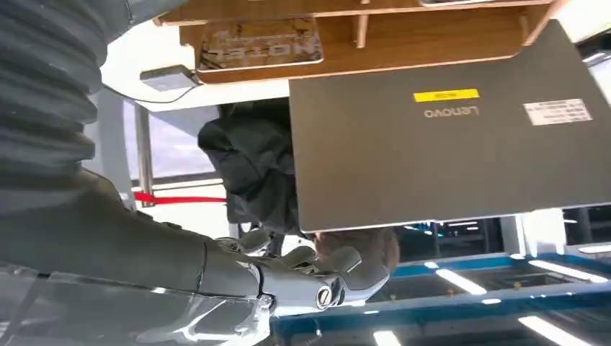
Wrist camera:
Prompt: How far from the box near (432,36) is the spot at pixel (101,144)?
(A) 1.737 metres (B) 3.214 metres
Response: A

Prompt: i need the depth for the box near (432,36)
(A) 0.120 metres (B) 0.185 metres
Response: B

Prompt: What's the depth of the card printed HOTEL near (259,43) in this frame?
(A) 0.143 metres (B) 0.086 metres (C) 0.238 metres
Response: A

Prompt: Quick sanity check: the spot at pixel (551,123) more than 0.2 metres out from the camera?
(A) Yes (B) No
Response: A

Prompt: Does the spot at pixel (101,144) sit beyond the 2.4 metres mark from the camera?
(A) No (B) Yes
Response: A

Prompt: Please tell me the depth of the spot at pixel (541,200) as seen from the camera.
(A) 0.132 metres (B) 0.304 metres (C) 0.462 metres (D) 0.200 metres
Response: B

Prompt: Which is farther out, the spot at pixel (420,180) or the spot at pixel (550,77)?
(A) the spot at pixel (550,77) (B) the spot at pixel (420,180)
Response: A

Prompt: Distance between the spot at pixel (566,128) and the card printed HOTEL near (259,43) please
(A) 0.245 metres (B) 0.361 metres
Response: B

